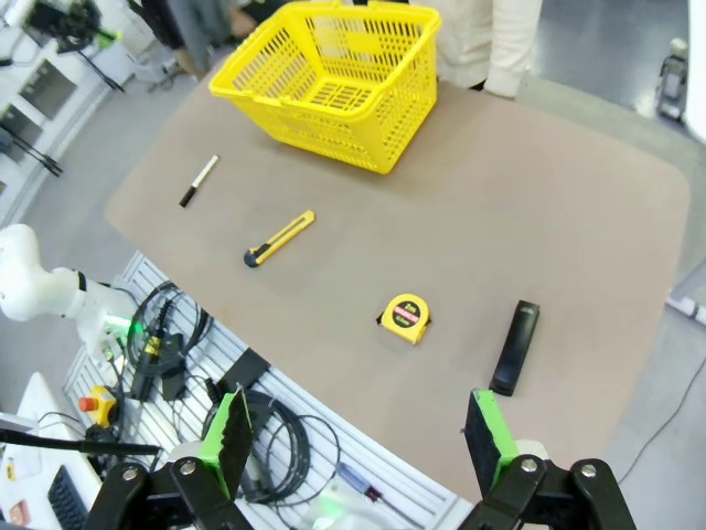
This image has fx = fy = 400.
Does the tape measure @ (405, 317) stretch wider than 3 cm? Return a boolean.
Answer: True
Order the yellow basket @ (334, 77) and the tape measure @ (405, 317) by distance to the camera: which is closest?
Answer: The tape measure.
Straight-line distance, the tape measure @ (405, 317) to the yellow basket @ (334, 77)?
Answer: 21.4 in.
